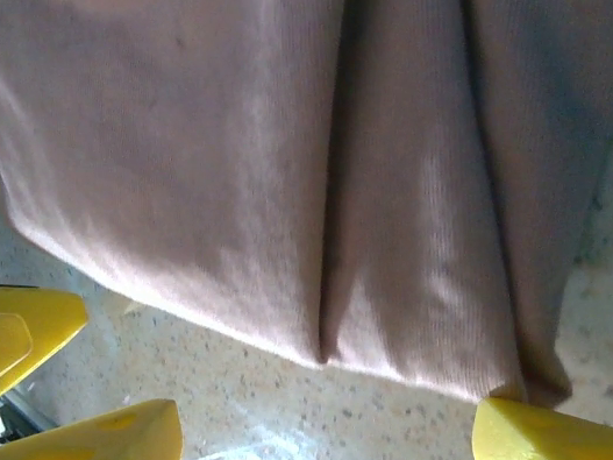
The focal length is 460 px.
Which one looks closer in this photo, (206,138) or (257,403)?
(206,138)

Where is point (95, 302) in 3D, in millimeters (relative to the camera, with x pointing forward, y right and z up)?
(241, -111, -38)

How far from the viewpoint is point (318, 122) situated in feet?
0.291

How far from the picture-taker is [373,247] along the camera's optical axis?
95 mm

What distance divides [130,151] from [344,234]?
0.065 meters

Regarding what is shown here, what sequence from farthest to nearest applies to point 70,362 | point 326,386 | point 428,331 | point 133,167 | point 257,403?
1. point 70,362
2. point 257,403
3. point 326,386
4. point 133,167
5. point 428,331

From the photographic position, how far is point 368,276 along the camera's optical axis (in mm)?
97

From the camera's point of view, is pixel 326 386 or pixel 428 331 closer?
pixel 428 331

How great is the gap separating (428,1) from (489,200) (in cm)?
3.6

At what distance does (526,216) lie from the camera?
83 millimetres

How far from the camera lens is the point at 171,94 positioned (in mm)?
114

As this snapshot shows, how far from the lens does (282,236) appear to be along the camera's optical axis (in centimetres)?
10.0

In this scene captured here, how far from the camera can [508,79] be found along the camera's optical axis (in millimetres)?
79

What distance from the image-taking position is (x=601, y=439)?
6.8cm

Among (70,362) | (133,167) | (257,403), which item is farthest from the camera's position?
(70,362)

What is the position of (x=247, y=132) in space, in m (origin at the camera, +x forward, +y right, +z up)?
(0.098, -0.013, 0.021)

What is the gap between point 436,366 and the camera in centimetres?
9.3

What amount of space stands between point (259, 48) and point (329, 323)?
0.061 meters

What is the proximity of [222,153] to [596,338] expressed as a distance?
0.293 feet

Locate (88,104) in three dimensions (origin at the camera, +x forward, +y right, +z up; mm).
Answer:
(130, -61, 35)

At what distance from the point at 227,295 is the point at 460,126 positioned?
68 mm

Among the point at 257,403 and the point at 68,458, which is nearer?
the point at 68,458

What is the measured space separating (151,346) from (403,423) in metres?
0.135
